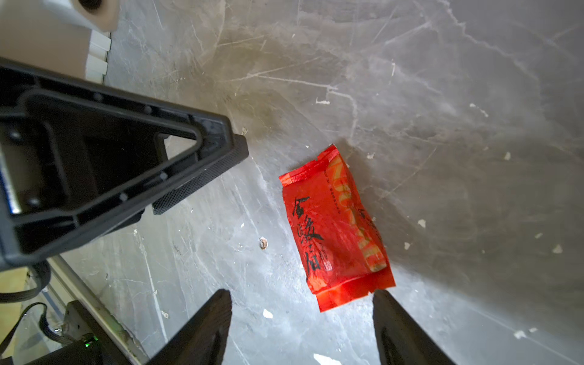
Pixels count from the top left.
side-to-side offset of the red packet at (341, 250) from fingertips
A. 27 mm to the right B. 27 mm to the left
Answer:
A.
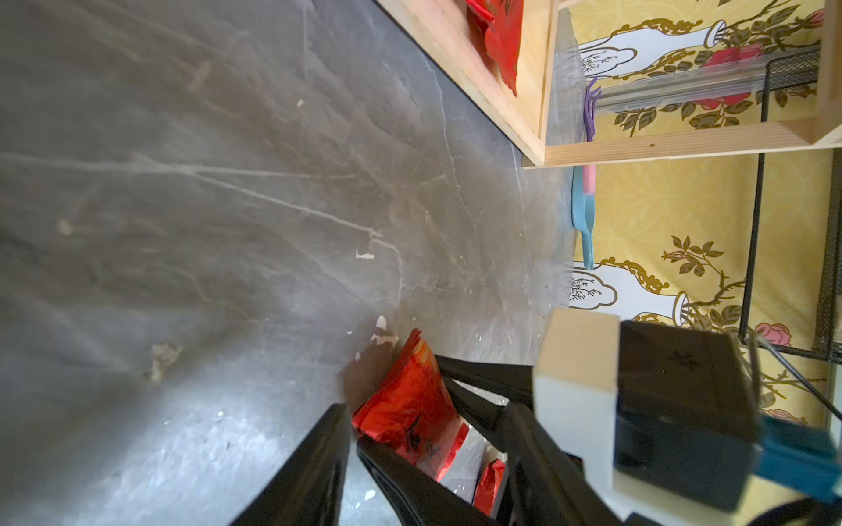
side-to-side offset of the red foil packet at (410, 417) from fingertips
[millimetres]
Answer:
6 mm to the left
